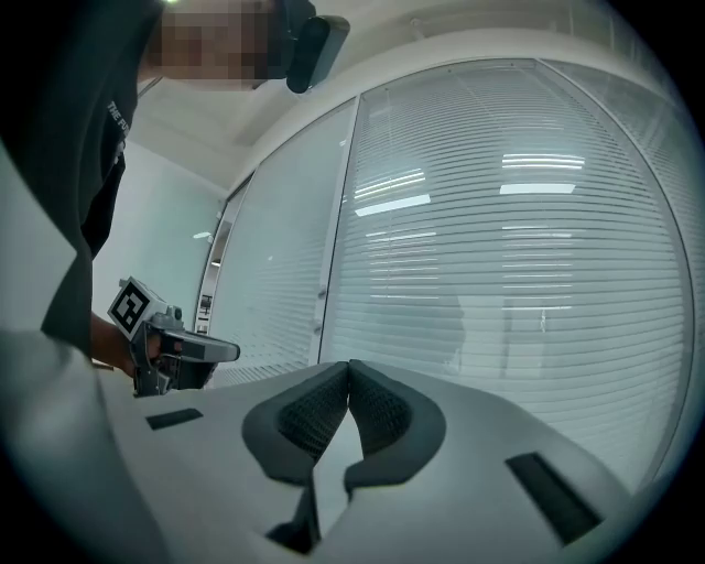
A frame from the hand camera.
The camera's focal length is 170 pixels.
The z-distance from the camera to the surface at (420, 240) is 36.5 centimeters.
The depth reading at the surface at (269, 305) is 60.7 centimeters.
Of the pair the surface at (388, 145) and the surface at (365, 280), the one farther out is the surface at (388, 145).
